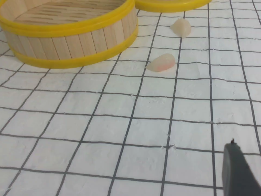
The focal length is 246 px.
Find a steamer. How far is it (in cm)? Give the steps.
Position in the image: (66, 46)
Opposite edges: (4, 34), (137, 34)
Span in pixels = 137 - 4 = 133 px
Actual span: about 20.6 cm
Distance = focal length * actual span / span in pixels = 246 * 20.6 / 133 = 38.1 cm
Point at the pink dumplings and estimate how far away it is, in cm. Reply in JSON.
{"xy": [161, 63], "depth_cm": 37.5}
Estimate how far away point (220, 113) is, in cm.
29.4
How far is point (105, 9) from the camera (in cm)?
47.4
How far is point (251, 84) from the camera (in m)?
0.329
